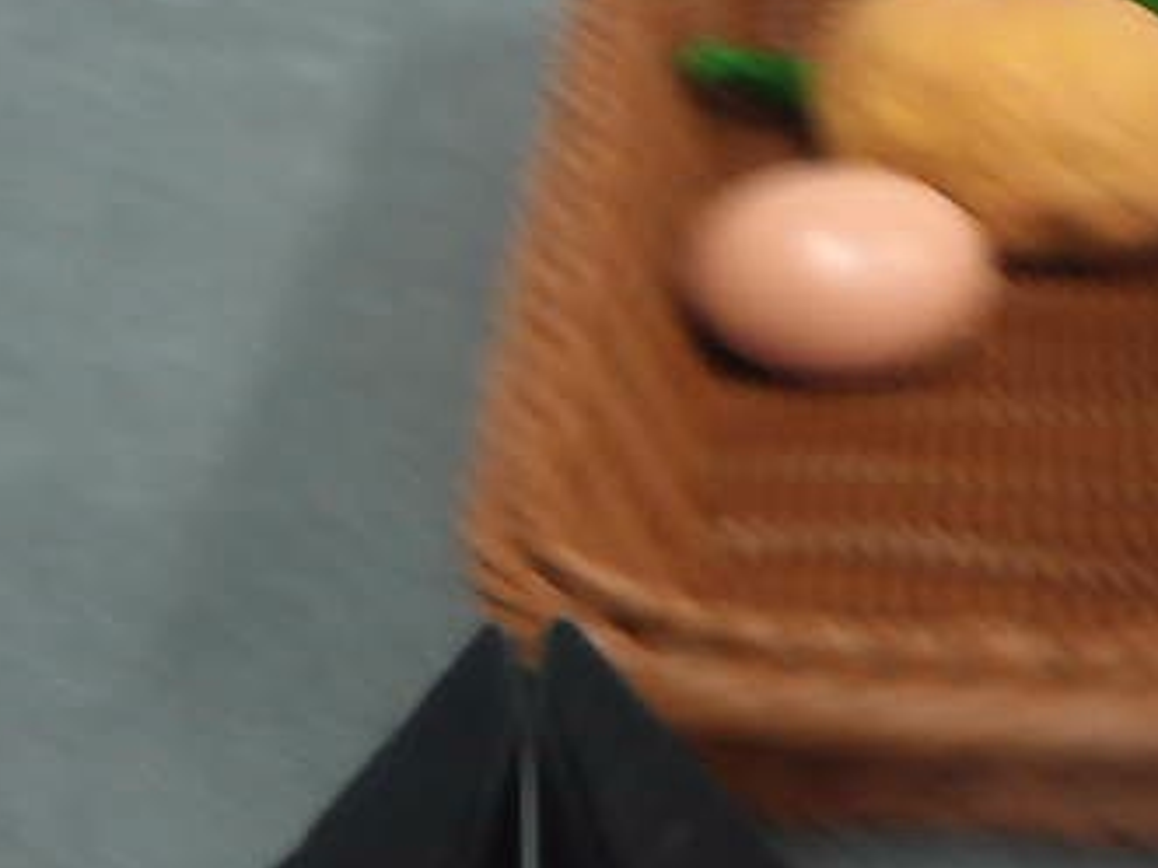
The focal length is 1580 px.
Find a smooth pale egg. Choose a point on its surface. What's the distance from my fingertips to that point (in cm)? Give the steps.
Where the fingertips would meet: at (542, 670), depth ≈ 12.3 cm
Smooth pale egg: at (834, 271), depth ≈ 30.9 cm
Ahead = object depth - fingertip depth = 30.9 - 12.3 = 18.6 cm
Right of the fingertips ≈ 5.8 cm
Down from the fingertips ≈ -3.3 cm
Distance = sqrt(ahead^2 + right^2 + down^2) = sqrt(18.6^2 + 5.8^2 + (-3.3)^2) = 19.8 cm
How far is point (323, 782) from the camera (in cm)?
26.0
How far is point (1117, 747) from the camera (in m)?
0.193
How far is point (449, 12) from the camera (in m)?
0.523
